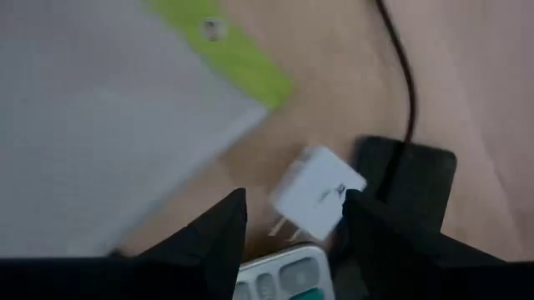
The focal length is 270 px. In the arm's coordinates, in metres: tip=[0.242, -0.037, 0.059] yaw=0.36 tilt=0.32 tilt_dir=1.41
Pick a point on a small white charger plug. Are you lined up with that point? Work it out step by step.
Small white charger plug: at (317, 193)
Where the gripper would land: (270, 174)
Error right in the picture ≈ 0.023 m
Error up in the picture ≈ -0.009 m
Picture right, in the arm's axes = (cos(yaw), sin(yaw)) = (cos(0.36), sin(0.36)) = (0.936, 0.352)
Picture up, in the arm's axes = (-sin(yaw), cos(yaw)) = (-0.352, 0.936)
Move = error right × picture right + error up × picture up = 0.023 × (0.936, 0.352) + (-0.009) × (-0.352, 0.936) = (0.025, 0.000) m
Goal = tip + move = (0.242, -0.037) + (0.025, 0.000) = (0.267, -0.037) m
Length of the move = √(0.025² + 0.000²) = 0.025 m
Lined up (within 0.02 m)? 0.025 ≥ 0.02, so no
